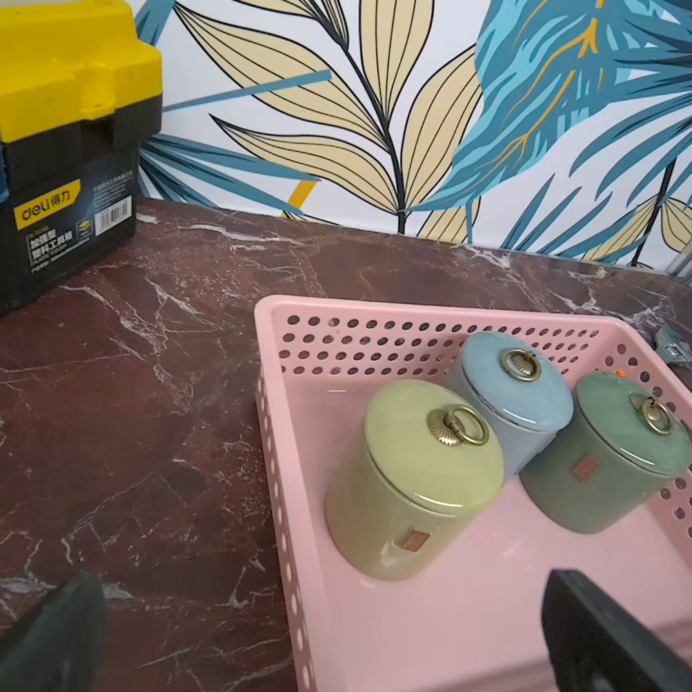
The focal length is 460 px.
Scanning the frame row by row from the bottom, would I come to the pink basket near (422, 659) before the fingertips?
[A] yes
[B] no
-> [A]
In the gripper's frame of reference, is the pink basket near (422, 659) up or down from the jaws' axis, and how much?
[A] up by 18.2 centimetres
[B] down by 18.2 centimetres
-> [B]
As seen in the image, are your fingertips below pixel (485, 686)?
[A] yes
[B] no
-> [B]
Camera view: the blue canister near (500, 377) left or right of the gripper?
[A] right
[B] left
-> [A]
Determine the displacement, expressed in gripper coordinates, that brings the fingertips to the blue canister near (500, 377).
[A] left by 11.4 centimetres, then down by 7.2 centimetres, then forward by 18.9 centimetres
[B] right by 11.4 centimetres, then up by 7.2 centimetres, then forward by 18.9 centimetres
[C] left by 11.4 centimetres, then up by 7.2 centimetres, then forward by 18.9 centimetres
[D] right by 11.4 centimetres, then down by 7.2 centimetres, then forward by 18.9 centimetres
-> [D]
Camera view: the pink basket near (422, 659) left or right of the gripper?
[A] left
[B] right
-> [B]
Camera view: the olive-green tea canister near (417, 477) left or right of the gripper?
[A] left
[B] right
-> [B]
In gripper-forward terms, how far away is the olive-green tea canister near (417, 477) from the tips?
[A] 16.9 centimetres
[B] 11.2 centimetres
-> [B]
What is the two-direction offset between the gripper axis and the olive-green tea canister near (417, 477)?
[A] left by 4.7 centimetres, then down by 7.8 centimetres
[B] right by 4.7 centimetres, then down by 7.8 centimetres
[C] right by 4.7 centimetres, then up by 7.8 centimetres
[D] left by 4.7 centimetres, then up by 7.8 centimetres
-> [B]
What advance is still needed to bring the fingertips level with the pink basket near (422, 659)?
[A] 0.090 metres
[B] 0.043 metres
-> [A]
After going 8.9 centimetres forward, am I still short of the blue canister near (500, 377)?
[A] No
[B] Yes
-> [B]
